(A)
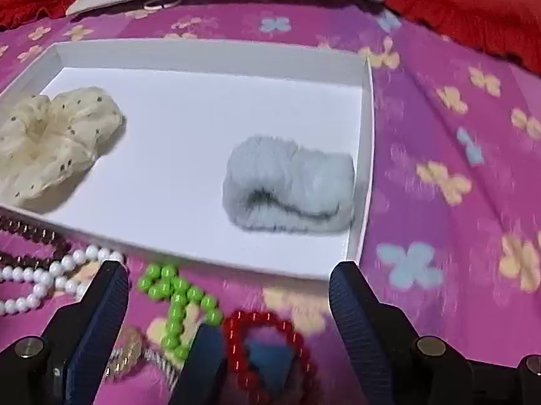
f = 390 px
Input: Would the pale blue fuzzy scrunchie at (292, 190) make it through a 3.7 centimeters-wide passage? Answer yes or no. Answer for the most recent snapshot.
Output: no
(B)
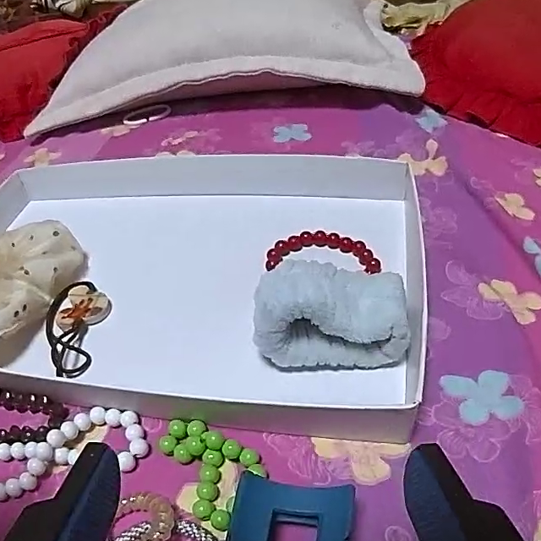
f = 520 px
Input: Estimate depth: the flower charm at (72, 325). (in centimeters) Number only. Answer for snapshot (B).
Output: 30.6
